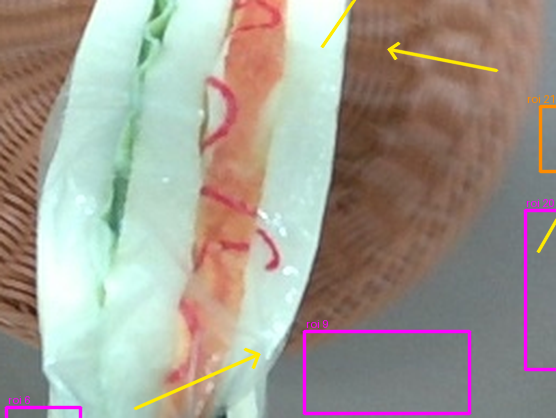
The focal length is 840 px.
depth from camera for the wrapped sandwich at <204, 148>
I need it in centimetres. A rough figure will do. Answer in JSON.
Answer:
{"answer_cm": 15}
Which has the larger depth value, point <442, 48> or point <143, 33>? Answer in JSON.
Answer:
{"answer": "point <442, 48>"}
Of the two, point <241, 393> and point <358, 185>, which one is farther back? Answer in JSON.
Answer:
{"answer": "point <358, 185>"}
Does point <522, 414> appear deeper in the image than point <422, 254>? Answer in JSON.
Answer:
{"answer": true}
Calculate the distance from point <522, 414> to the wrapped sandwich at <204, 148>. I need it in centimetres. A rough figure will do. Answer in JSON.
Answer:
{"answer_cm": 31}
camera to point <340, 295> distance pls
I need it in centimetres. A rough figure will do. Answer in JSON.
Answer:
{"answer_cm": 34}
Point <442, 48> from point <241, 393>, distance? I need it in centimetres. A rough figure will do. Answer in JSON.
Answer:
{"answer_cm": 23}
